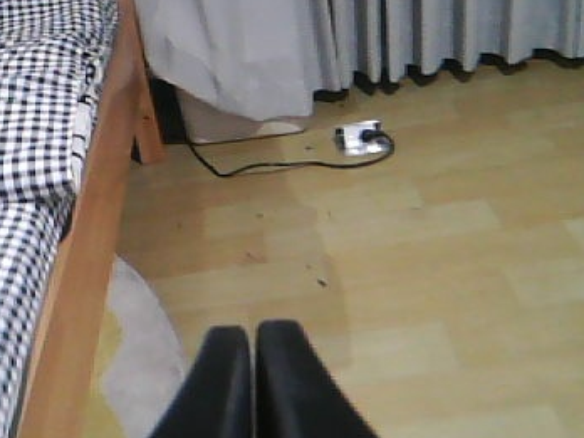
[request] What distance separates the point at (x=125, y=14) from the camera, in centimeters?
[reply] Estimated at 191.4 centimeters.
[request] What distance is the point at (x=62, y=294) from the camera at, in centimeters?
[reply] Approximately 106.1 centimeters.
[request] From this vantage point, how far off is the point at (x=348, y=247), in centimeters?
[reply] Looks like 173.9 centimeters.
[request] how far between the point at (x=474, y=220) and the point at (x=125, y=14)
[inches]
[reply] Roughly 36.1 inches.
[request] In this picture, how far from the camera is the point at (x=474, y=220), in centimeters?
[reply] Depth: 177.4 centimeters.
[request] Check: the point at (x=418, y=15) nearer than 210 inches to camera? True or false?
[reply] true
